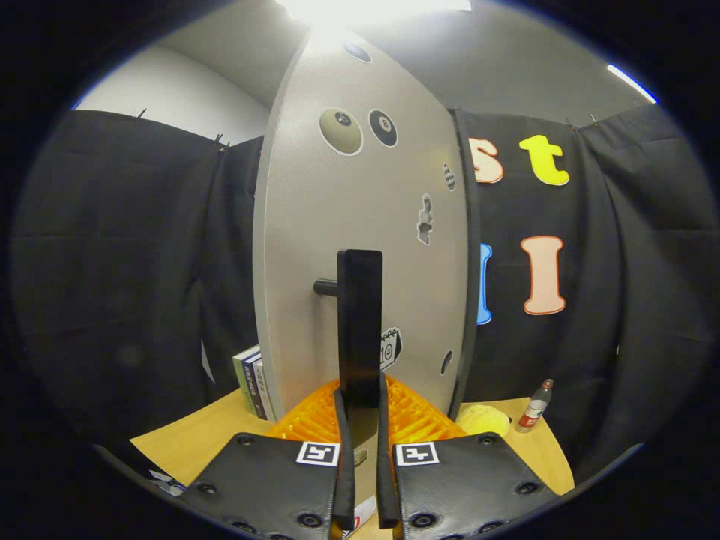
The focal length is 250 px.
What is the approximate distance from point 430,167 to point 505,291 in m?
0.66

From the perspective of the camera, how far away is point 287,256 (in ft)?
0.44

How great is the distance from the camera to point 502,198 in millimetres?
752

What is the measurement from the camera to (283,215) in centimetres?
13.3

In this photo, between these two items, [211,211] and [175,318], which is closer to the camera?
[175,318]

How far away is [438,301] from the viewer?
30.2 centimetres

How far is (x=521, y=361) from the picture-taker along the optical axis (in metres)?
0.71

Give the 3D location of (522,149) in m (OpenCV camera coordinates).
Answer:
(0.640, -0.568, 0.712)

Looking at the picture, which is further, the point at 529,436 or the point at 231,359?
the point at 231,359

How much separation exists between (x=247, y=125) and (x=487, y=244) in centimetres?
206.5

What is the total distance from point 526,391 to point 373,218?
101.1cm

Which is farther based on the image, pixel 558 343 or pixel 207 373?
pixel 207 373

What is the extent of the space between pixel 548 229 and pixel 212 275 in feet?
4.62

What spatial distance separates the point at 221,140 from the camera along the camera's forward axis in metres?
1.11

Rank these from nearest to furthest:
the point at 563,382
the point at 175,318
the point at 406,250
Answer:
the point at 406,250
the point at 563,382
the point at 175,318

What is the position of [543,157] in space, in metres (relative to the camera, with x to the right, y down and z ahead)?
(0.722, -0.531, 0.677)

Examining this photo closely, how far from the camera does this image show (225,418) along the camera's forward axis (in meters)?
0.56

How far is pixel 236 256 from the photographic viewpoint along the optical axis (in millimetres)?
981

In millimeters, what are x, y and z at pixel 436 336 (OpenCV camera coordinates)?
(101, 101, 306)

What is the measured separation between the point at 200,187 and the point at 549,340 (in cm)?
173.3

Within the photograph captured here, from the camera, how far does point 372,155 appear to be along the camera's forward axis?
7.62 inches

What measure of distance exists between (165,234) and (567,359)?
69.89 inches

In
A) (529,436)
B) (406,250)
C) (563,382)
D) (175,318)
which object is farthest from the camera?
(175,318)
